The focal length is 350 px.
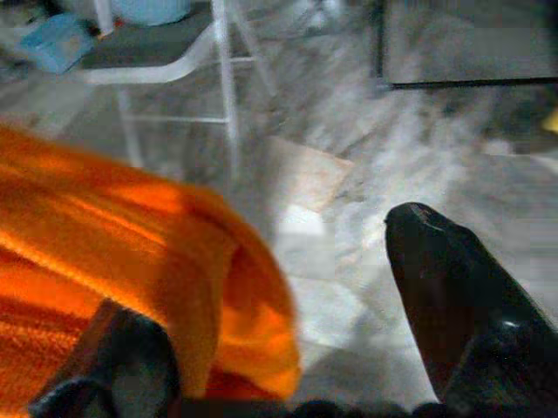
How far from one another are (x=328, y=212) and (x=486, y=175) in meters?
0.408

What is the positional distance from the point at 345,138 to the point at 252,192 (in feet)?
1.082

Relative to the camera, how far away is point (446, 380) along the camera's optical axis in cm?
6.9

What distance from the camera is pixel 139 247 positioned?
6.9 centimetres

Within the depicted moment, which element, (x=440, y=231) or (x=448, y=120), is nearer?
(x=440, y=231)

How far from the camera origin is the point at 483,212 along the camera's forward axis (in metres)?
0.843

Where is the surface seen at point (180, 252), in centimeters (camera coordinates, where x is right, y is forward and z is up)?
(-2.0, 7.2, -1.0)

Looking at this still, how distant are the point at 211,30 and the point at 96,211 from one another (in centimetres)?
94.1

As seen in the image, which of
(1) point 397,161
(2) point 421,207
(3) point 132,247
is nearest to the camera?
(3) point 132,247

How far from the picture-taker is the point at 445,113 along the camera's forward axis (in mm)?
1023

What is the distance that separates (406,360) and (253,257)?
75.2 cm

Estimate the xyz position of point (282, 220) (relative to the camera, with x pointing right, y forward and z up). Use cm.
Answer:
(1.2, 96.2, -4.3)

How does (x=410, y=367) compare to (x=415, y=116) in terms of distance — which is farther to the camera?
(x=415, y=116)

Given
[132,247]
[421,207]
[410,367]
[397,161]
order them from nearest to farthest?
[132,247]
[421,207]
[410,367]
[397,161]

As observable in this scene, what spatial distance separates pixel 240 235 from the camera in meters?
0.101

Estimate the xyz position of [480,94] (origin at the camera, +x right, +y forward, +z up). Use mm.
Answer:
(596, 1027, 325)

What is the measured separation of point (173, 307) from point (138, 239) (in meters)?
0.019

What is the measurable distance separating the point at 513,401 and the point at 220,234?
0.069m

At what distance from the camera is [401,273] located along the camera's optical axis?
0.283 feet

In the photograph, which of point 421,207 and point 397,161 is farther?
point 397,161

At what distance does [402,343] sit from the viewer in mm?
748

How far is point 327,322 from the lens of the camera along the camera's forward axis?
0.805m

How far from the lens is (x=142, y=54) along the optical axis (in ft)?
2.828
